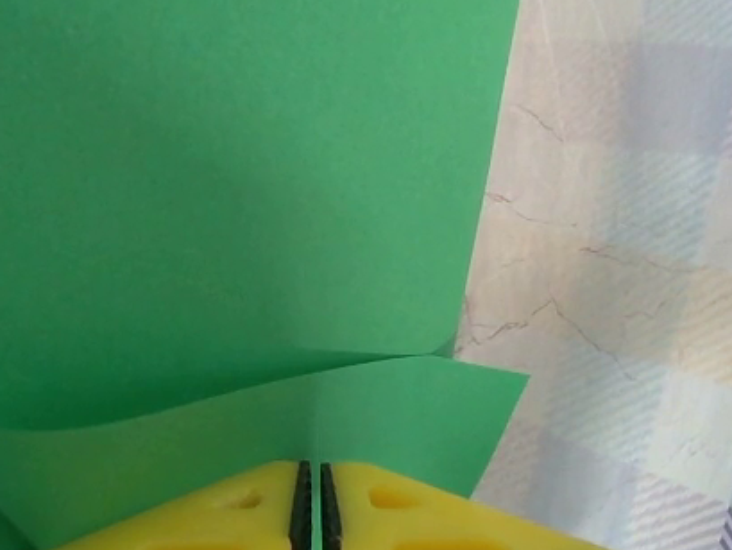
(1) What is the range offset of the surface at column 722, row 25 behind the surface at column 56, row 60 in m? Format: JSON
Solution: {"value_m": 0.166}
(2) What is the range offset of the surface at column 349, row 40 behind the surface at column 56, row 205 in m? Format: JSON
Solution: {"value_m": 0.026}
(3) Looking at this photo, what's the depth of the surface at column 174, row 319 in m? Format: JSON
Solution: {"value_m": 0.075}
